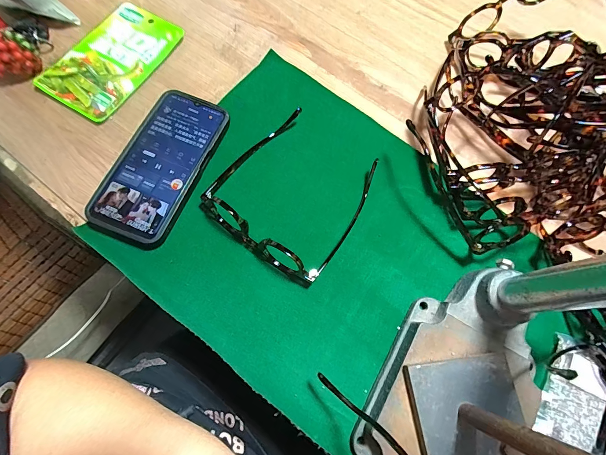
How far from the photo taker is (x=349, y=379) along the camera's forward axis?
0.275m

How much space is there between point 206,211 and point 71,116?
0.644 ft

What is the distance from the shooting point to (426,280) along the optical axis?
30.5 centimetres

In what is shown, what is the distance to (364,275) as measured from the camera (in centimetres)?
30.5

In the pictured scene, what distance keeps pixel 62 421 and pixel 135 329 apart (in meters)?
0.870

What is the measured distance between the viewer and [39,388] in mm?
205

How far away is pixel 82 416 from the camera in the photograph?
18.9 centimetres

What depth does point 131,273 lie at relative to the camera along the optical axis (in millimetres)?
289

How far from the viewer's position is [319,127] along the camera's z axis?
0.358m

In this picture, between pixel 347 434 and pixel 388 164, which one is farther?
pixel 388 164

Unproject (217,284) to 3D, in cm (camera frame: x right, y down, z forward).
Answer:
(-8.1, 5.4, 29.8)

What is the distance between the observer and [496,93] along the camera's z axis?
32.5cm

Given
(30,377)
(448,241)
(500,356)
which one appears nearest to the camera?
(30,377)

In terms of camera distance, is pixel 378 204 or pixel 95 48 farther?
pixel 95 48

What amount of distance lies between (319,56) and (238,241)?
0.258m

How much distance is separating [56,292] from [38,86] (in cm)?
55.2

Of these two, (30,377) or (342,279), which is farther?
(342,279)

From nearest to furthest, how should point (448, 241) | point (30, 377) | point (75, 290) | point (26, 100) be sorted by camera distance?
point (30, 377)
point (448, 241)
point (26, 100)
point (75, 290)

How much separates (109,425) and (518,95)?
435mm

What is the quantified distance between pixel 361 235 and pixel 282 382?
15.4 cm

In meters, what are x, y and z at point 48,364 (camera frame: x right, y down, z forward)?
(-0.180, 0.096, 0.220)

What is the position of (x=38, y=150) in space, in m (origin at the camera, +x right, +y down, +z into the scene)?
(-0.290, -0.085, 0.343)

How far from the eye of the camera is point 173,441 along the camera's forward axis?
166mm
